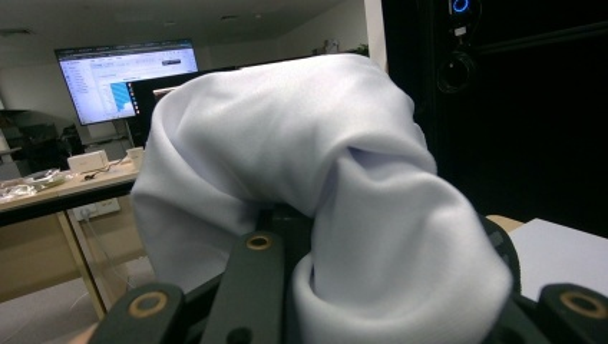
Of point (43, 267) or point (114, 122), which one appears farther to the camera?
point (114, 122)

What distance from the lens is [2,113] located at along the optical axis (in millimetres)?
4276

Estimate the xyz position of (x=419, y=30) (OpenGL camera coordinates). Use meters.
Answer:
(0.511, 0.628, -1.371)

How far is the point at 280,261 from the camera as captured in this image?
0.07 meters

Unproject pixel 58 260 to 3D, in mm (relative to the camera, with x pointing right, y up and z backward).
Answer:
(-1140, -406, -1430)

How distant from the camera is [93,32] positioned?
448.5 centimetres

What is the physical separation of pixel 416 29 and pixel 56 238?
187.7cm

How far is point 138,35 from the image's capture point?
4976 mm

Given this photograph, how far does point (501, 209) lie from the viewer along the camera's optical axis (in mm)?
1324

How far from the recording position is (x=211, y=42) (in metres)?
6.24

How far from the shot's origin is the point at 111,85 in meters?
3.85

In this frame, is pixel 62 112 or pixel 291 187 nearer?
pixel 291 187

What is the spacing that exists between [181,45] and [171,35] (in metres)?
1.57

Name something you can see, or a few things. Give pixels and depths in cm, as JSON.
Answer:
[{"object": "cloth", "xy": [316, 194], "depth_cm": 7.7}]

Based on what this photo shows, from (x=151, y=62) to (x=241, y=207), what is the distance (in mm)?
4574

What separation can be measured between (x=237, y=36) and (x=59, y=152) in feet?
12.36

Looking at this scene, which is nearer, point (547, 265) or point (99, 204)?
point (547, 265)

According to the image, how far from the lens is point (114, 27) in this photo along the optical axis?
4.59m
